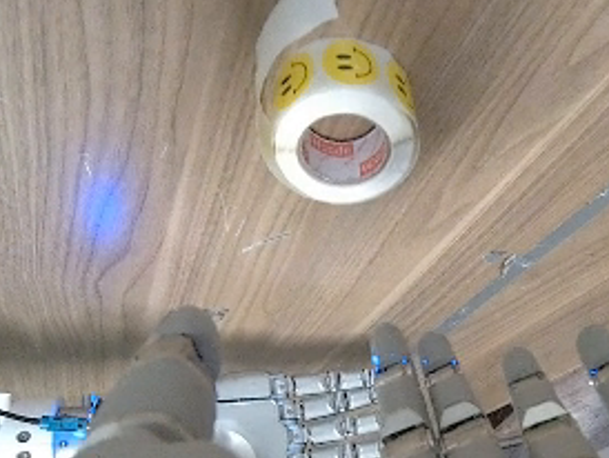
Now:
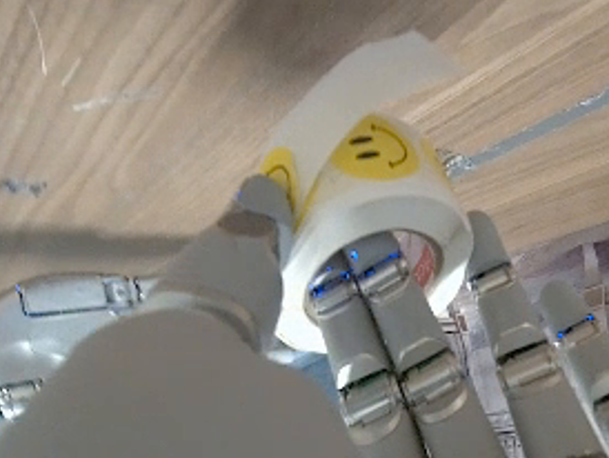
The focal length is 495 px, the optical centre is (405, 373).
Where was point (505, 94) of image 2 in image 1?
[529, 198]
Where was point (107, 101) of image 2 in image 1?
[261, 243]
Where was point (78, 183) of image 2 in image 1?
[247, 307]
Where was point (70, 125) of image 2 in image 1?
[240, 263]
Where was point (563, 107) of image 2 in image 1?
[585, 201]
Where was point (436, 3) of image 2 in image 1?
[449, 143]
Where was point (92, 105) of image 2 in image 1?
[252, 248]
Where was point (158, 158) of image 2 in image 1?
[294, 282]
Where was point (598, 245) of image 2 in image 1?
out of view
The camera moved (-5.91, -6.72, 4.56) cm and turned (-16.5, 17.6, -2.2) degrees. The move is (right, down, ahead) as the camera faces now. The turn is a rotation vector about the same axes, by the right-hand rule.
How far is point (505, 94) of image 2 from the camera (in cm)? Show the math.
Same point in image 1: (529, 198)
Lens distortion: small, but non-square pixels can throw off triangulation
Depth ≈ 24.9 cm
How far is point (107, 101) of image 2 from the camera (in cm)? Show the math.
Same point in image 1: (261, 243)
Lens distortion: small, but non-square pixels can throw off triangulation
Depth ≈ 20.8 cm
